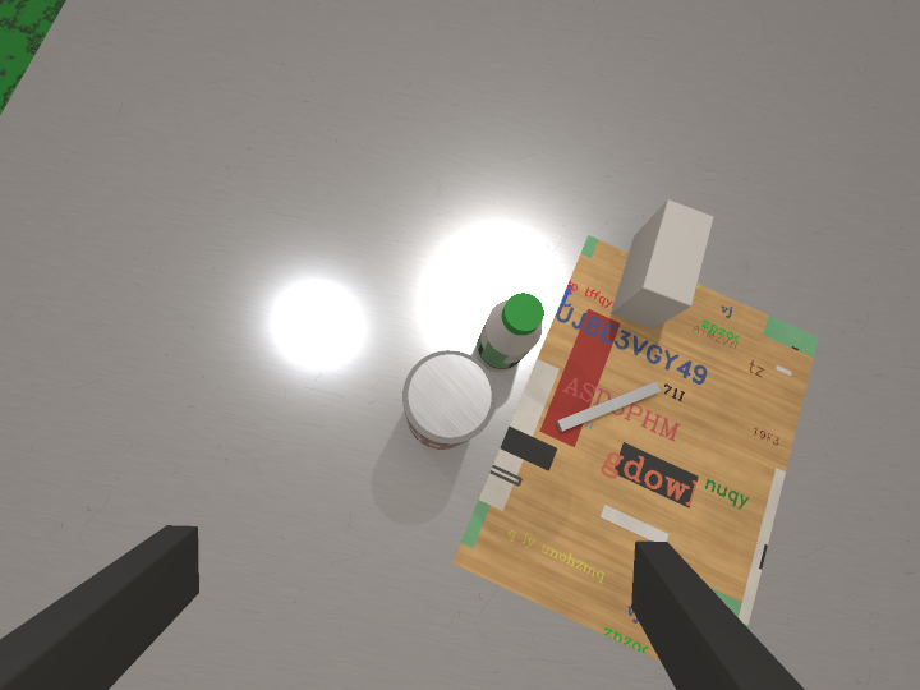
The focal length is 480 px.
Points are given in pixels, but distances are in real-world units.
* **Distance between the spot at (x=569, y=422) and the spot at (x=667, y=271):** 16.2 cm
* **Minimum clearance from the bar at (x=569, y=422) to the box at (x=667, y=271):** 5.5 cm
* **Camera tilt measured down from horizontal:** 75°
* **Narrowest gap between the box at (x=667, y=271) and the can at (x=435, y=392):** 16.7 cm
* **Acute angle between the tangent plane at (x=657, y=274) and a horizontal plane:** 0°
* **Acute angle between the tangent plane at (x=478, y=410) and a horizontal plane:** 0°
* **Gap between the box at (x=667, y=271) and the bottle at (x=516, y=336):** 10.0 cm
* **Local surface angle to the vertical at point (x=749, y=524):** 90°
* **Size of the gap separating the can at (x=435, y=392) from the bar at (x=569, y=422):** 7.6 cm
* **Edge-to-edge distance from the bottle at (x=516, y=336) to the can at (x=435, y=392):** 2.8 cm
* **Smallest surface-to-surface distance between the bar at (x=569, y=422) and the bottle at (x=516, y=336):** 6.5 cm
